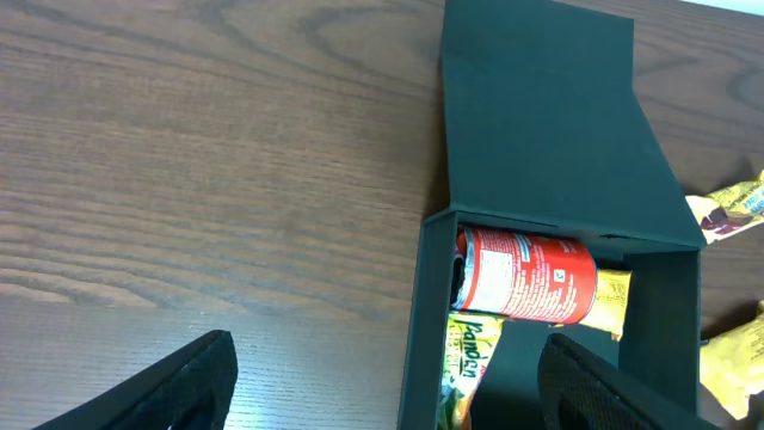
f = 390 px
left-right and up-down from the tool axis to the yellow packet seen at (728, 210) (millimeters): 328 right and 85 down
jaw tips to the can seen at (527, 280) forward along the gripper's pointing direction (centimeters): 15.4
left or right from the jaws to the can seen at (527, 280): right
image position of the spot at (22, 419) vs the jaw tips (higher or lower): lower
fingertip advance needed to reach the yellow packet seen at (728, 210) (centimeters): 26.0
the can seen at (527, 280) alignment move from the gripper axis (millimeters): 100 right and 88 down
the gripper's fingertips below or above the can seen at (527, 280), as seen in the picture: below
